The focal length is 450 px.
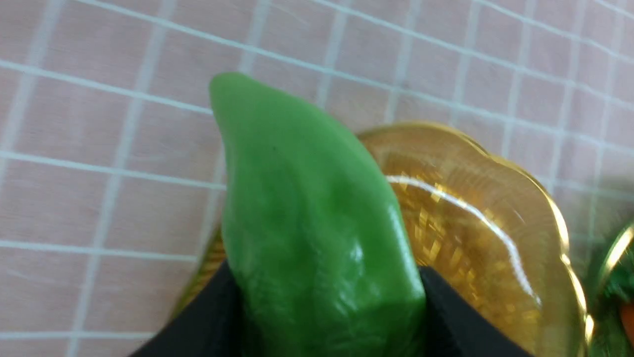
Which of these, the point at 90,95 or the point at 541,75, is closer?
the point at 90,95

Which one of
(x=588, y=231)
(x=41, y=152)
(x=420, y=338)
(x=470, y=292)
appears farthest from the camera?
(x=588, y=231)

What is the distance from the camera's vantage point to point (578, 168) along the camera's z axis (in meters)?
0.343

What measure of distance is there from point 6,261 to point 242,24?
158 millimetres

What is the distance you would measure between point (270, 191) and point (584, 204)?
1.078 ft

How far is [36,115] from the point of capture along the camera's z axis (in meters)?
0.202

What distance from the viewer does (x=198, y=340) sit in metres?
0.078

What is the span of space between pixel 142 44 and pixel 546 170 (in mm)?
281

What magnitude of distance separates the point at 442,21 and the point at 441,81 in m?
0.039

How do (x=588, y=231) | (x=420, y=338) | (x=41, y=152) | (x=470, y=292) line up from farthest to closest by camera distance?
1. (x=588, y=231)
2. (x=470, y=292)
3. (x=41, y=152)
4. (x=420, y=338)

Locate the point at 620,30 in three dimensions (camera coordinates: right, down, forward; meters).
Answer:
(0.248, -0.121, 0.368)

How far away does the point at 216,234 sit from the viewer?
0.232m

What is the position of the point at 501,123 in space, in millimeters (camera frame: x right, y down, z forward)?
(128, -38, 312)

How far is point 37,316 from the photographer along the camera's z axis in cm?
19.9

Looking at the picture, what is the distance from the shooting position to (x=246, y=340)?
0.103 metres

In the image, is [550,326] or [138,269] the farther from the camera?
[550,326]

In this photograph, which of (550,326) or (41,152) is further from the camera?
(550,326)

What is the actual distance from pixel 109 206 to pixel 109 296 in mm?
42

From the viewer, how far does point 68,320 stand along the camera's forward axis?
20.4cm

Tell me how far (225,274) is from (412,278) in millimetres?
44

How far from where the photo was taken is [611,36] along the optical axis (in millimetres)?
363

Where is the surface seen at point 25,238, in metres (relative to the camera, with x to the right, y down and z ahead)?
(-0.128, 0.026, 0.199)

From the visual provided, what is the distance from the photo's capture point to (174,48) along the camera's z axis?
8.91 inches
